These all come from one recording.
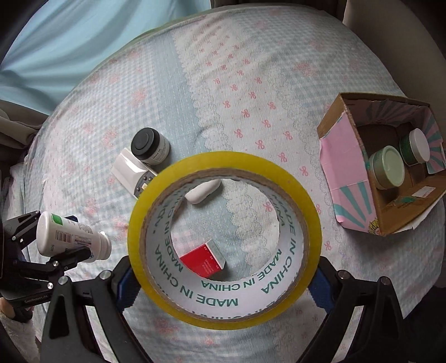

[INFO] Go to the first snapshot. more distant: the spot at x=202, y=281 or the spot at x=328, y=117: spot at x=328, y=117
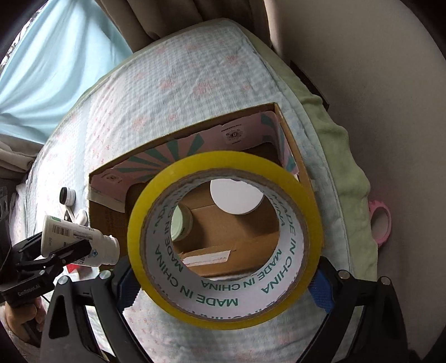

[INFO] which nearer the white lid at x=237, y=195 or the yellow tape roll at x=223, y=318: yellow tape roll
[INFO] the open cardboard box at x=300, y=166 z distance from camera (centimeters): 15.4
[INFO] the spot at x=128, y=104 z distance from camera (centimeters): 36.4
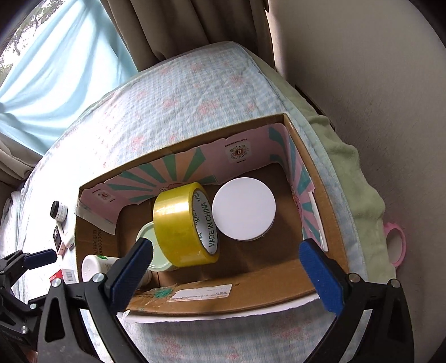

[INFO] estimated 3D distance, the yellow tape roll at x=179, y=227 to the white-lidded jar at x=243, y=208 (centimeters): 6.8
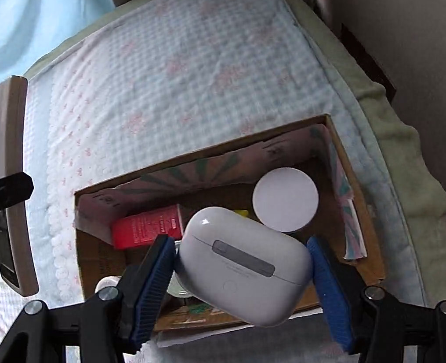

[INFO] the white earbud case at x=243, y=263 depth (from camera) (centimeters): 10.0
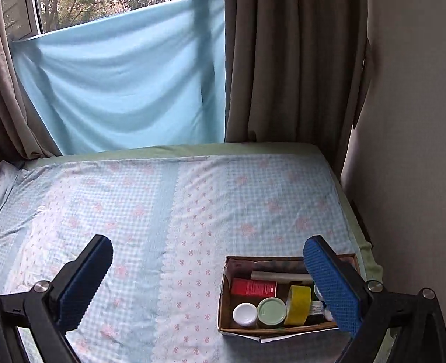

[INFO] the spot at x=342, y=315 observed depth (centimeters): 7.1
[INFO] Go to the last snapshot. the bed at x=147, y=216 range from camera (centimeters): 68.8
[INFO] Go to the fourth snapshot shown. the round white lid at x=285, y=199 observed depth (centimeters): 27.0
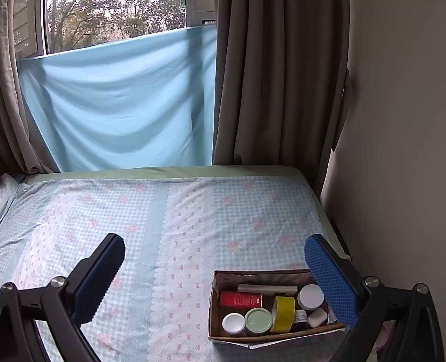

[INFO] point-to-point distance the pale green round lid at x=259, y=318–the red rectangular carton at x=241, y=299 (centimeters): 6.8
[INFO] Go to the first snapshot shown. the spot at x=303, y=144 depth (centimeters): 23.7
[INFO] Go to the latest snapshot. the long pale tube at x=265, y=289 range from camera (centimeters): 47.3
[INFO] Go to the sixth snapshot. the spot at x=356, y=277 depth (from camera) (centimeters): 7.2
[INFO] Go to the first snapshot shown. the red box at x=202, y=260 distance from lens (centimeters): 20.7
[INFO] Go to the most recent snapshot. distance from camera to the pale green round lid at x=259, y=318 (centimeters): 42.1
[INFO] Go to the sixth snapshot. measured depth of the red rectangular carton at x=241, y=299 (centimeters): 46.3
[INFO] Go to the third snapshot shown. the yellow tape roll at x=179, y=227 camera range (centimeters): 15.3
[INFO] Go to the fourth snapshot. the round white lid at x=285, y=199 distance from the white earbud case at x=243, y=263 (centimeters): 17.9
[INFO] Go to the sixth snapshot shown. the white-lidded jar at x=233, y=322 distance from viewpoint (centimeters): 36.4
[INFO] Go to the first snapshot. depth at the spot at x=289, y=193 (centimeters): 7.0
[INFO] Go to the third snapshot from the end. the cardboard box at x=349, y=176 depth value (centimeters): 21.8
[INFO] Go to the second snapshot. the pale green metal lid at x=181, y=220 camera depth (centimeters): 23.5
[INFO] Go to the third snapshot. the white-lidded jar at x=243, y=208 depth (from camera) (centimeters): 17.8
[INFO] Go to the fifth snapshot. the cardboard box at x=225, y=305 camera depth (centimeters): 42.8
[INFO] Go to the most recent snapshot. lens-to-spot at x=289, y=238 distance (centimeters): 65.4
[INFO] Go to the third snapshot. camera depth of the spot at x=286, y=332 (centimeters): 14.7
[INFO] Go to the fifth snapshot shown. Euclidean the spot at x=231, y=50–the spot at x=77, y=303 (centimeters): 84.1
